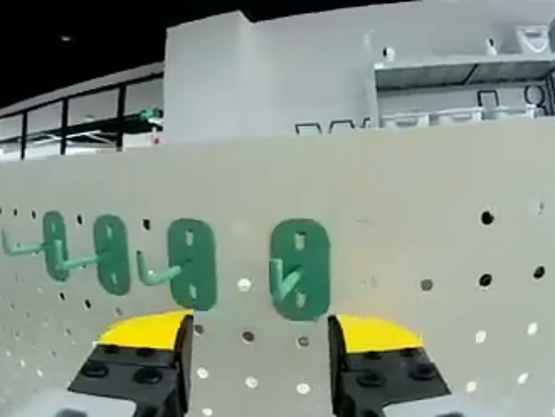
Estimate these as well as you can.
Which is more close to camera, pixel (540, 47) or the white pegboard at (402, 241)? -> white pegboard at (402, 241)
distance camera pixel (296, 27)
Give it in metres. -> 2.62
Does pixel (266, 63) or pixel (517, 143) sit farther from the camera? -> pixel (266, 63)
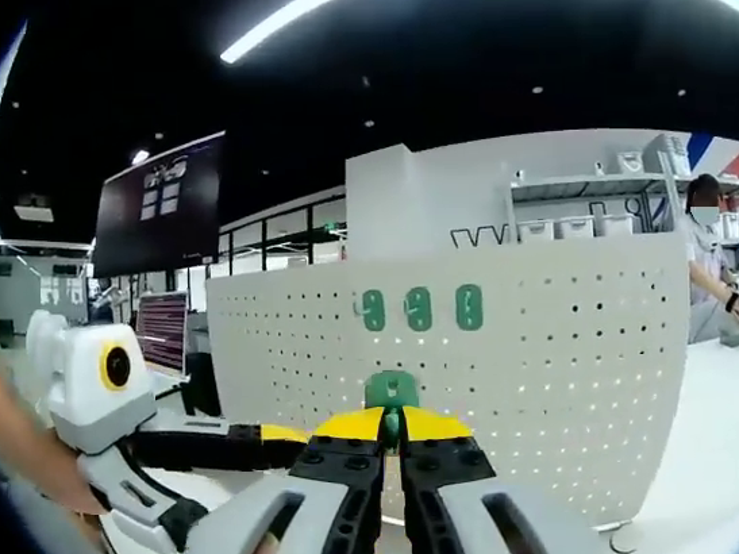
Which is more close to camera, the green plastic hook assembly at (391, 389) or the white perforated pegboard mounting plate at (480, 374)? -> green plastic hook assembly
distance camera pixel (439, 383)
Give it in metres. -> 0.27
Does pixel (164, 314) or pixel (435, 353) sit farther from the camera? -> pixel (164, 314)
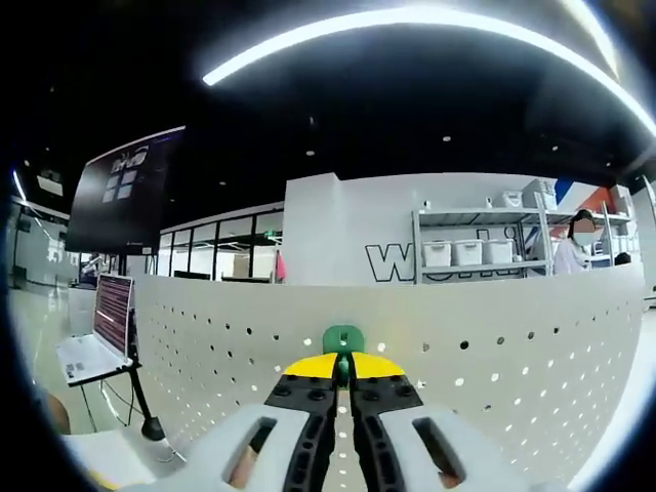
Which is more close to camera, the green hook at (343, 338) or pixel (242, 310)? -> green hook at (343, 338)
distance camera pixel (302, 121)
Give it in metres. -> 2.00
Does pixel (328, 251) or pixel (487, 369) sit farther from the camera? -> pixel (328, 251)
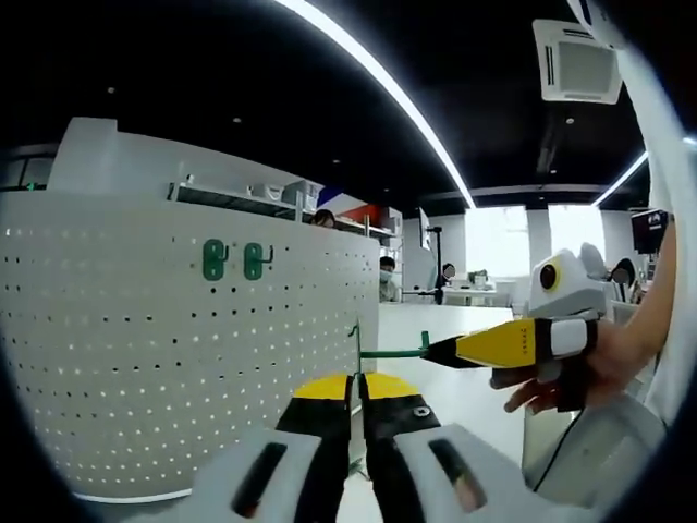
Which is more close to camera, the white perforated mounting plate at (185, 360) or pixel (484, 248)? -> white perforated mounting plate at (185, 360)
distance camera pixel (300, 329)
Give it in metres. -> 0.32
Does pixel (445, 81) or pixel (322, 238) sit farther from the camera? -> pixel (445, 81)
